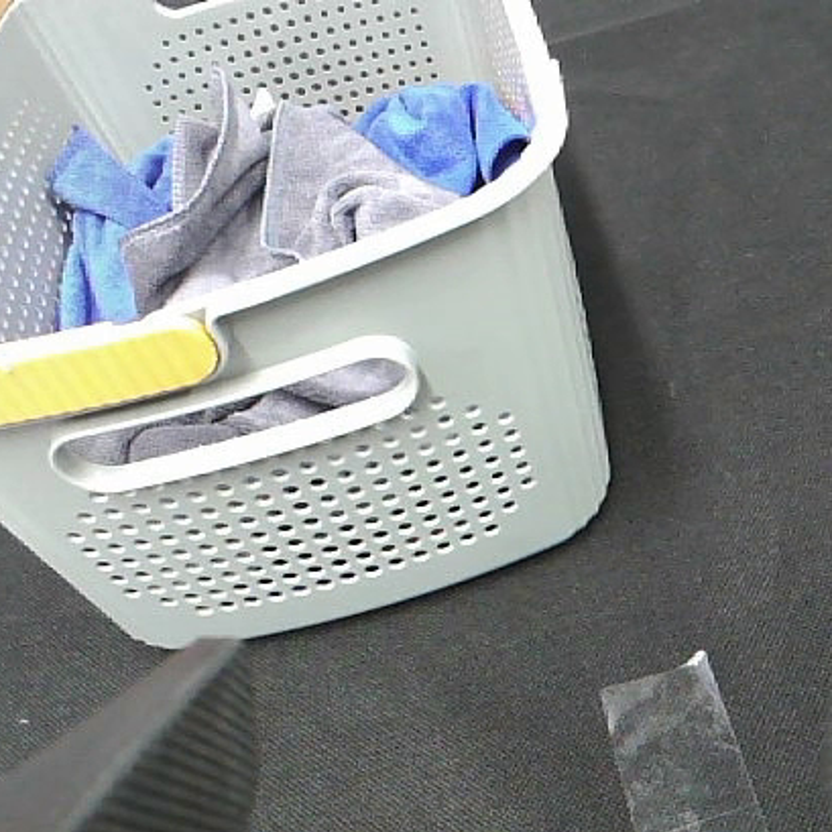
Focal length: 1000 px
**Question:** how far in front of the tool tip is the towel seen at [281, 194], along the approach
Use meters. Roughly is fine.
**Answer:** Something like 0.37 m.

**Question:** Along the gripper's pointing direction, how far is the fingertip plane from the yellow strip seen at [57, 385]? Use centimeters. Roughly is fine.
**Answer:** 18 cm ahead.

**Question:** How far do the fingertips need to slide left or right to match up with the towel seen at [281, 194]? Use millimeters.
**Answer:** It's 113 mm to the left.

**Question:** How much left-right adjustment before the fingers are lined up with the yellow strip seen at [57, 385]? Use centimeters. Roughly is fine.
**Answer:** 14 cm to the left to line up with the yellow strip seen at [57, 385].

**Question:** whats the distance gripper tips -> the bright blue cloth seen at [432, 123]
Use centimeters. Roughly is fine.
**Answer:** I estimate 44 cm.

